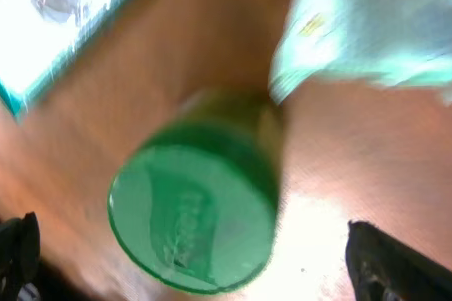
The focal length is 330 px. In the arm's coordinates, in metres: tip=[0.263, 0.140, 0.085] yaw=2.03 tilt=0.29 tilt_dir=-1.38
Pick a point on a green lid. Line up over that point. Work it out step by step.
Green lid: pixel (194, 204)
Where the gripper would land: (200, 199)
Gap right in the image: about -0.002 m
Gap up in the image: about -0.002 m
Image right, in the arm's axes = (cos(yaw), sin(yaw)) = (cos(2.03), sin(2.03)) = (-0.443, 0.896)
Image up, in the arm's axes = (-sin(yaw), cos(yaw)) = (-0.896, -0.443)
Move = gap right * image right + gap up * image up = -0.002 * (-0.443, 0.896) + (-0.002) * (-0.896, -0.443) = (0.003, -0.001) m
New position = tip + move = (0.263, 0.140) + (0.003, -0.001) = (0.266, 0.139) m
Distance to move = sqrt(0.003^2 + (-0.001)^2) = 0.003 m
Already lined up (within 0.02 m)? 0.003 < 0.02, so yes
